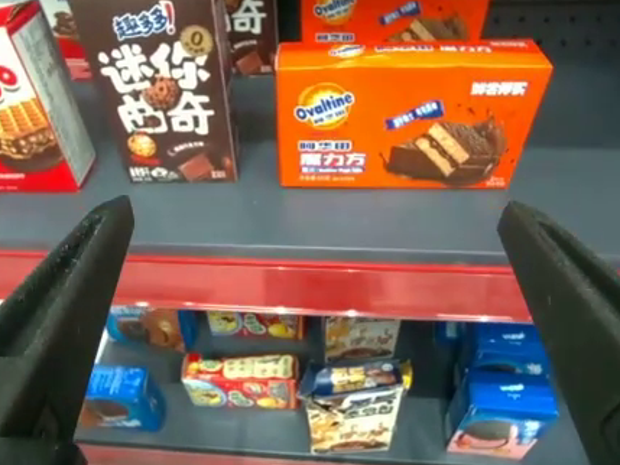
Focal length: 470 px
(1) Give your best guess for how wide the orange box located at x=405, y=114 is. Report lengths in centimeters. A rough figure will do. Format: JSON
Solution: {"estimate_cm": 10}
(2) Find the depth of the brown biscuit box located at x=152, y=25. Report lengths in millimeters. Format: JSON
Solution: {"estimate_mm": 286}
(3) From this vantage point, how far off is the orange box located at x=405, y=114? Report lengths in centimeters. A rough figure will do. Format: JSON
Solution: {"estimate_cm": 32}
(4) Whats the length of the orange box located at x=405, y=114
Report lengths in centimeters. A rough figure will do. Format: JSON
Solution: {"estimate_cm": 17}
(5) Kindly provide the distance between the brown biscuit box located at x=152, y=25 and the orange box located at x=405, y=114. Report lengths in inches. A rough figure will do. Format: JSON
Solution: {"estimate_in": 7}
